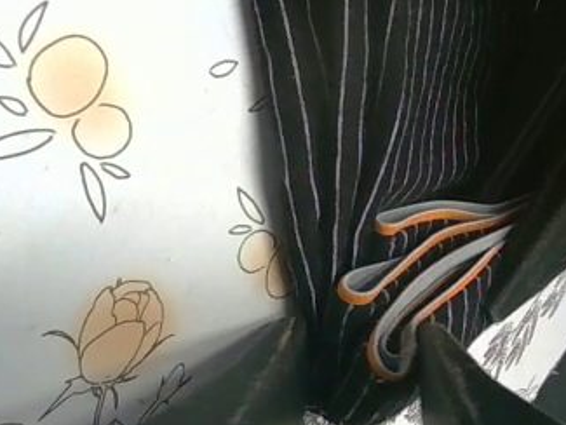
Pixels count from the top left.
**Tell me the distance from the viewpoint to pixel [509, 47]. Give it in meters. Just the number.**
0.174

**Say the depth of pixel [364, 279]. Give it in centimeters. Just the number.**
14.5

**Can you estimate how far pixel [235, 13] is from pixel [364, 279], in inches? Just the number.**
2.3

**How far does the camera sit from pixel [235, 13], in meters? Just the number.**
0.124

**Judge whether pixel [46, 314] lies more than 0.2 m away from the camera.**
No.

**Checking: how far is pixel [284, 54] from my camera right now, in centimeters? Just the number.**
12.5

